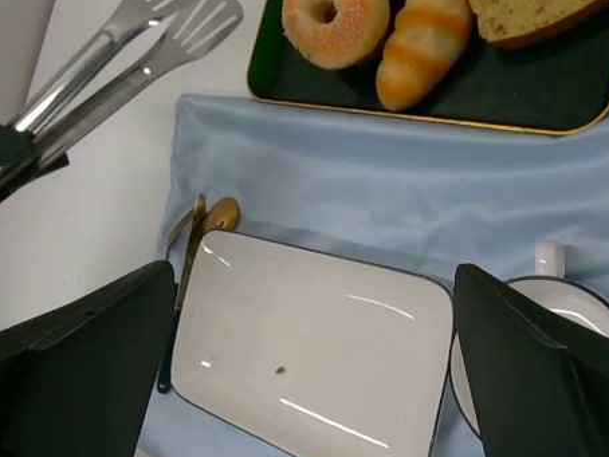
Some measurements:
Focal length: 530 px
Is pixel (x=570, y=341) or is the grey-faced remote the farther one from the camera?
No grey-faced remote in this image
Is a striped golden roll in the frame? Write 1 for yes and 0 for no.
1
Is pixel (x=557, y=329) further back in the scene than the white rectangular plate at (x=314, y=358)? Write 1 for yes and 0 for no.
0
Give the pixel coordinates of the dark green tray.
(x=558, y=93)
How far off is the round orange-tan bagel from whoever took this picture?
Approx. 39.0 cm
